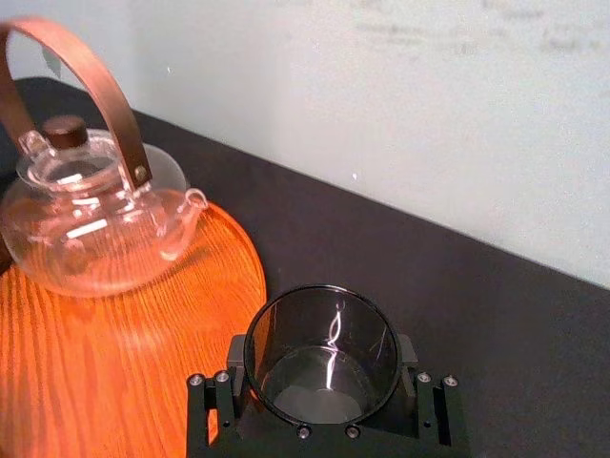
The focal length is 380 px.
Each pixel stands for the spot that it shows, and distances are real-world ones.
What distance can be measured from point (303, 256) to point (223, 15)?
10.67 inches

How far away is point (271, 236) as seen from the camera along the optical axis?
0.364m

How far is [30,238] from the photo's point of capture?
26.6cm

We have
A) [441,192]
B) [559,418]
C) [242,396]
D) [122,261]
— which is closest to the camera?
[242,396]

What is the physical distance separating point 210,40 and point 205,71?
0.140 feet

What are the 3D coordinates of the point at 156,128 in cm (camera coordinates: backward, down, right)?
(-55.5, -15.8, -22.3)

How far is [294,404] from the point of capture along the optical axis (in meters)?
0.186

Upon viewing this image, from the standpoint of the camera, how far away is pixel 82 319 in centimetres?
28.4

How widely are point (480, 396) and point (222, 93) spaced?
1.375ft

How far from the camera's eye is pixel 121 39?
528 mm

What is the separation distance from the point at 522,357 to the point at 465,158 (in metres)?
0.167

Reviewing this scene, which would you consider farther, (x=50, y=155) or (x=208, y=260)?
(x=208, y=260)

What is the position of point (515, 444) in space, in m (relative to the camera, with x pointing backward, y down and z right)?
(-0.219, 0.123, 0.122)

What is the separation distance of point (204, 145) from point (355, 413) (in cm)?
42.2

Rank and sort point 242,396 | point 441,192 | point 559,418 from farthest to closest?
point 441,192 > point 559,418 > point 242,396

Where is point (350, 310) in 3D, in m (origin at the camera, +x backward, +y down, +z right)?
(-0.189, 0.038, 0.022)

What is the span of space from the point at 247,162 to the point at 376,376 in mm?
350

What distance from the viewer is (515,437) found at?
0.727ft

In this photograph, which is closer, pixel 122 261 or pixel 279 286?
pixel 122 261

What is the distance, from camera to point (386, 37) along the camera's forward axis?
308 millimetres

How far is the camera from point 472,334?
10.91 inches

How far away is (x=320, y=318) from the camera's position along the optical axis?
195 mm

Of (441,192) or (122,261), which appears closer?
(122,261)
